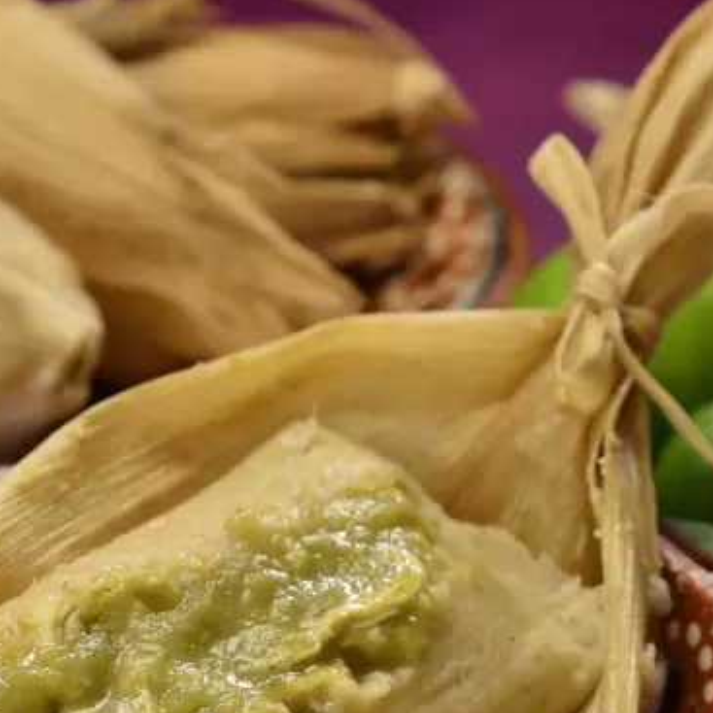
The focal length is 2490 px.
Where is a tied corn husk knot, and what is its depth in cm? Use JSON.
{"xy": [614, 284], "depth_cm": 36.3}
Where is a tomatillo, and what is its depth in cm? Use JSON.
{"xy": [698, 335], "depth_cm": 44.4}
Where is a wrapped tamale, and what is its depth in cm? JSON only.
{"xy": [181, 702], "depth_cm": 32.0}
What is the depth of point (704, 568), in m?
0.370
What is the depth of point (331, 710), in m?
0.323
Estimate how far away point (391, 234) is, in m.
0.554
